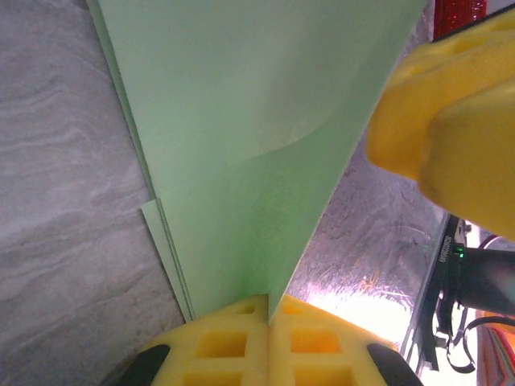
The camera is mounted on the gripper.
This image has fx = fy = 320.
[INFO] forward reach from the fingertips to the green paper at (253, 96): 1.3 inches
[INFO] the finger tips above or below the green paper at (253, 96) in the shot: below
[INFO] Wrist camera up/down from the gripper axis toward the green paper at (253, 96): up
